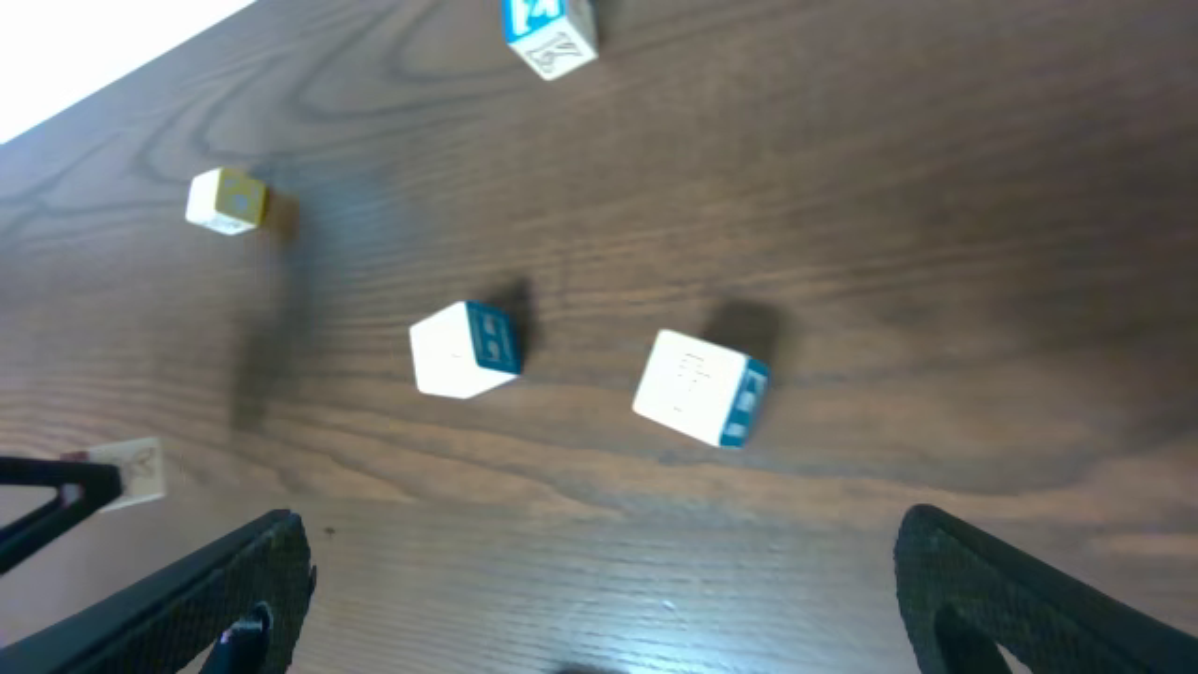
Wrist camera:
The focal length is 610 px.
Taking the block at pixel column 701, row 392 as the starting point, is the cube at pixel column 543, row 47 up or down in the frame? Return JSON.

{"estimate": "up"}

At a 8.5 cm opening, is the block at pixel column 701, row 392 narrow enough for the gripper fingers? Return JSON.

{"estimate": true}

